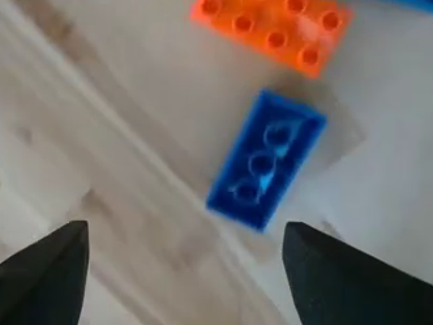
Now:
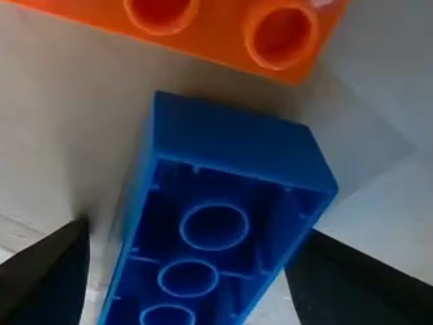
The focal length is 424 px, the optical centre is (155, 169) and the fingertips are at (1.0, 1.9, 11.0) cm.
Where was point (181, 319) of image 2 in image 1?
[252, 199]
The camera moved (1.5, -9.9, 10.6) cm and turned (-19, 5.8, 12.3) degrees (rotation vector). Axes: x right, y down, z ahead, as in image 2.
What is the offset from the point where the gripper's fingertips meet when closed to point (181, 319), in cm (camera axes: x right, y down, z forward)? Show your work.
Match in image 1: (252, 199)
Lens distortion: small
Without the rotation = (252, 199) rotated by (19, -5.8, -12.3) degrees = (199, 40)
Parallax in y = 40 − 319 = -279 px
Pixels from centre = 40 − 169 = -129 px
Depth = (focal length × move down − pixels from centre × move ahead) / parallax = (424 × (-9.9) − (-129) × 10.6) / (-279) = (-4197.6 − (-1367.4)) / (-279) = -2830.2 / (-279) = 10.1 cm
Right of the camera = (x − centre x) × depth / focal length = (181 − 155) × 10.1 / 424 = 0.6 cm
Down from the camera = (y − centre y) × depth / focal length = (319 − 169) × 10.1 / 424 = 3.6 cm
Offset = (right, down, depth) − fingertips = (0.6, 3.6, 10.1) − (1.0, 1.9, 11.0) = (-0.4, 1.7, -0.9) cm
Between the fingers? maybe
